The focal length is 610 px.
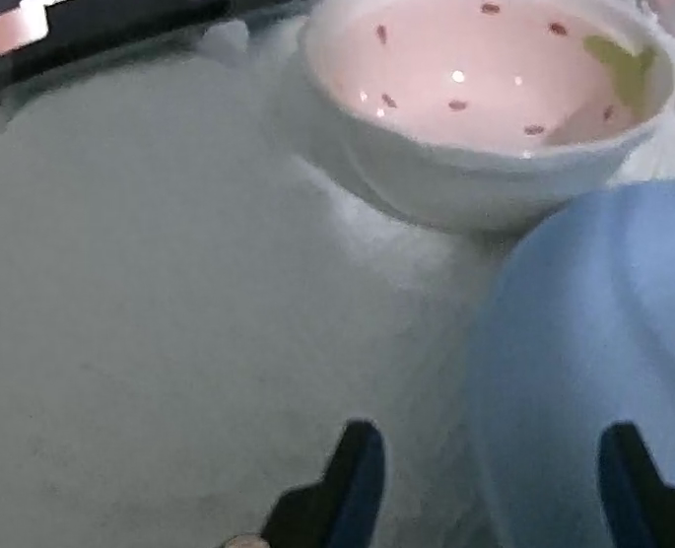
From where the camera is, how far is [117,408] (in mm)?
164

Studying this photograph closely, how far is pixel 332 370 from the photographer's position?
6.57 inches

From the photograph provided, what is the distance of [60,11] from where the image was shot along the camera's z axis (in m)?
0.247

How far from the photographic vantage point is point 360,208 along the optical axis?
204 millimetres

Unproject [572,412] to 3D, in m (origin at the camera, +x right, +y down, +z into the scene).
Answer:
(0.055, 0.033, 0.134)

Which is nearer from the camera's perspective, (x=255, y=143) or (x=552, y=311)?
(x=552, y=311)

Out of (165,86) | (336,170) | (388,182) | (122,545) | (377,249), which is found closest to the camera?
(122,545)

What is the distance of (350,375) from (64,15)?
8.60 inches

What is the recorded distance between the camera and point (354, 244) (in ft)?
0.639

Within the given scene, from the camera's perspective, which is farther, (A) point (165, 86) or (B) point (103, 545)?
(A) point (165, 86)

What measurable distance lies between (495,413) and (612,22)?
152 millimetres

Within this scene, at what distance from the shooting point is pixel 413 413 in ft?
0.514

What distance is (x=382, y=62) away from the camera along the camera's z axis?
0.215 metres

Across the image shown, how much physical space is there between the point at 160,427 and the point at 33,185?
0.129m

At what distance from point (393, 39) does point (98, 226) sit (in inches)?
5.02

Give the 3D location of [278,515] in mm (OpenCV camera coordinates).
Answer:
(-11, 38, 90)

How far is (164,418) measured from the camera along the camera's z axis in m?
0.161

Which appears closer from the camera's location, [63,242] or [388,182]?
[388,182]

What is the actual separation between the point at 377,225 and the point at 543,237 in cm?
6.2

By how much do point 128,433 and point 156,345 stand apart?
0.029 meters

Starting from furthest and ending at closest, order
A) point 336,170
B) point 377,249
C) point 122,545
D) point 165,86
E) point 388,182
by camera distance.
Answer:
point 165,86 > point 336,170 > point 377,249 > point 388,182 > point 122,545

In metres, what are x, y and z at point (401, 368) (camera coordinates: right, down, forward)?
(0.017, 0.026, 0.165)

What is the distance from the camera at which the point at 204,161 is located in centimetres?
22.6
